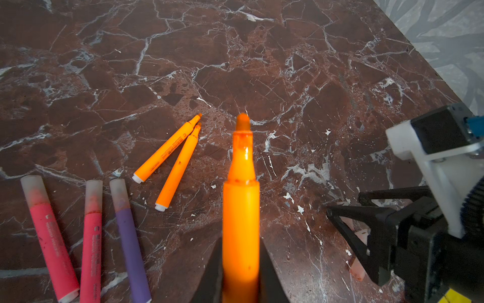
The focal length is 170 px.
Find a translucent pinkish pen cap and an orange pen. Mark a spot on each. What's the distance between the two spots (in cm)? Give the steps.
Translucent pinkish pen cap: at (116, 184), depth: about 20.1 cm
Orange pen: at (241, 213), depth: about 6.5 cm
Difference across the image: about 14.8 cm
Depth difference = 20.1 - 6.5 = 13.6 cm
Distance = sqrt(difference across the image^2 + depth difference^2) = sqrt(14.8^2 + 13.6^2) = 20.1 cm
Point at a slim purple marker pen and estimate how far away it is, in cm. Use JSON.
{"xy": [133, 259], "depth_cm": 17.7}
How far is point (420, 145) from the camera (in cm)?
14.0
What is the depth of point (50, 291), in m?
0.167
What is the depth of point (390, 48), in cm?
43.9
